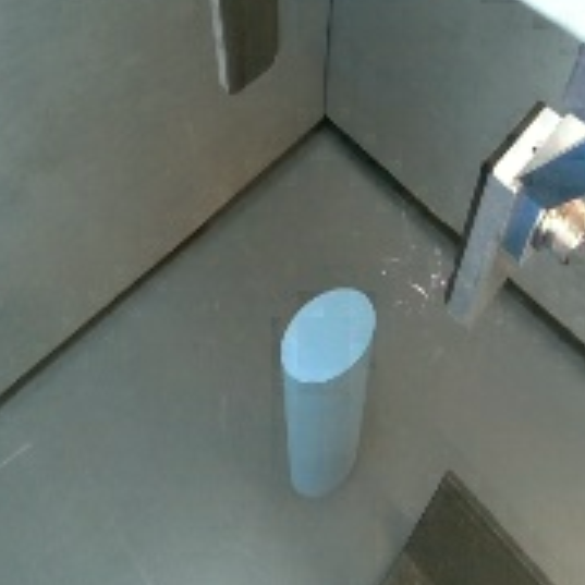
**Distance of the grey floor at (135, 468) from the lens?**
Around 0.294 m.

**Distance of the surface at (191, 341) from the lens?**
Around 0.330 m.

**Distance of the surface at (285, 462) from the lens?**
Around 0.293 m.

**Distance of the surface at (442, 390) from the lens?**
Around 0.309 m.

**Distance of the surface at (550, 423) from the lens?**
Around 0.296 m.

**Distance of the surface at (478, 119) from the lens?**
Around 0.339 m.

